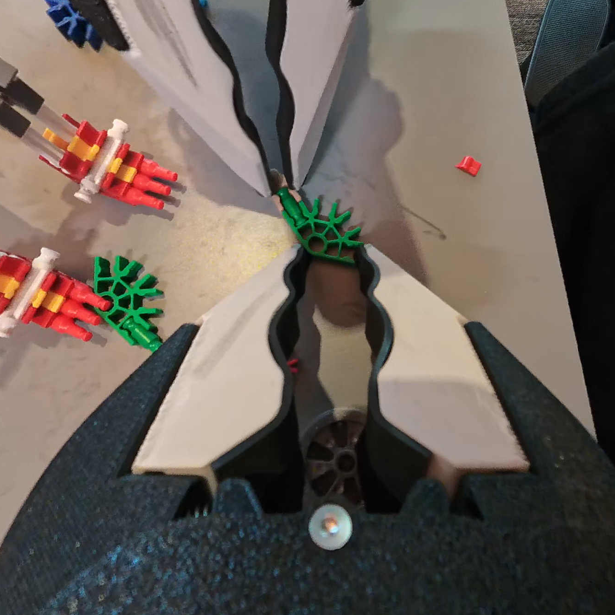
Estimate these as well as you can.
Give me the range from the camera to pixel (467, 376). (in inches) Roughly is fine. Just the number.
3
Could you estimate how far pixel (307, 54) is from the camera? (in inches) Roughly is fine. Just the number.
4
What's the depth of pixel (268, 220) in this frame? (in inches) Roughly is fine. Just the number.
6
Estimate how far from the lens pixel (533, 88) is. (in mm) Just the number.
500
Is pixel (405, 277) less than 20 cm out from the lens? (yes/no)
Yes
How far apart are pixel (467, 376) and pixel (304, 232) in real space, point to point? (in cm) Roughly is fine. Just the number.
10
